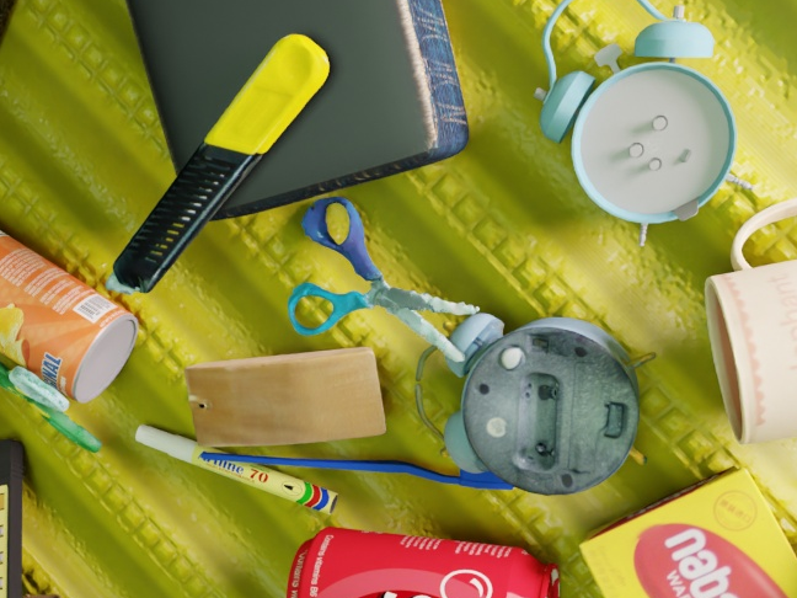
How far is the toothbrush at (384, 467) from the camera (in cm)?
65.4
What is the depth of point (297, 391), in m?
0.630
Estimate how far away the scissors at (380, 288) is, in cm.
60.2
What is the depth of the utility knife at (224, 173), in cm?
56.4
